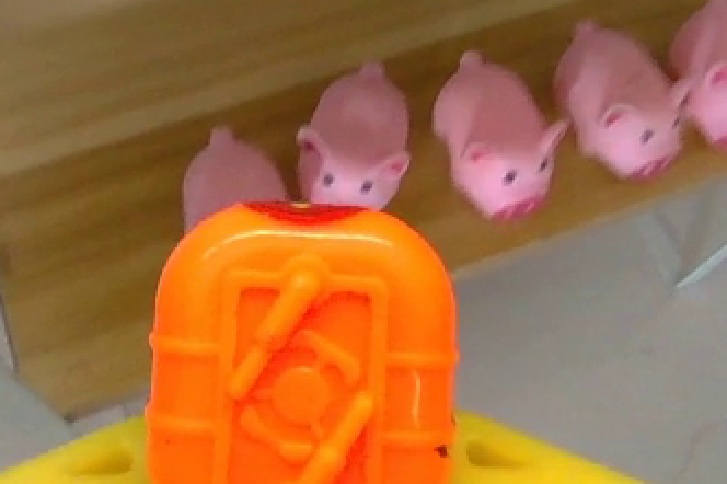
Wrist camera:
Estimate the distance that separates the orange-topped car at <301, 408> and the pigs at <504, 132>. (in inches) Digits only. 7.8
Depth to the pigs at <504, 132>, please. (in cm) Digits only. 25.3
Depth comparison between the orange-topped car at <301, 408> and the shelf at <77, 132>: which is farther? shelf
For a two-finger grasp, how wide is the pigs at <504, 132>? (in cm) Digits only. 4.0
